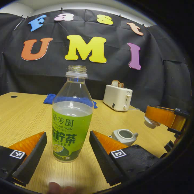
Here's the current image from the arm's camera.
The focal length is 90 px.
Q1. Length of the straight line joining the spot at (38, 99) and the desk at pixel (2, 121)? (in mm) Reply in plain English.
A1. The spot at (38, 99) and the desk at pixel (2, 121) sit about 332 millimetres from each other.

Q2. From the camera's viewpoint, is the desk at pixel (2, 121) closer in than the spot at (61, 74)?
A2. Yes

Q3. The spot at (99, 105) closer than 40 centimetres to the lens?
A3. No

